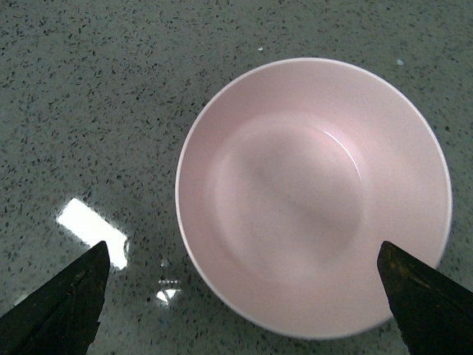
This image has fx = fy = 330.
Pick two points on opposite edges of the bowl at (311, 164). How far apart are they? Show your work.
Real size ~ 12.2 cm
Edges: (220, 298), (402, 94)
Size in the image = sqrt((402 - 220)**2 + (298 - 94)**2) = 273 px
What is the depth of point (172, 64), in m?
0.19
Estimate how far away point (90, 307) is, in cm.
8.7
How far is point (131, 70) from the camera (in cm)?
18.6
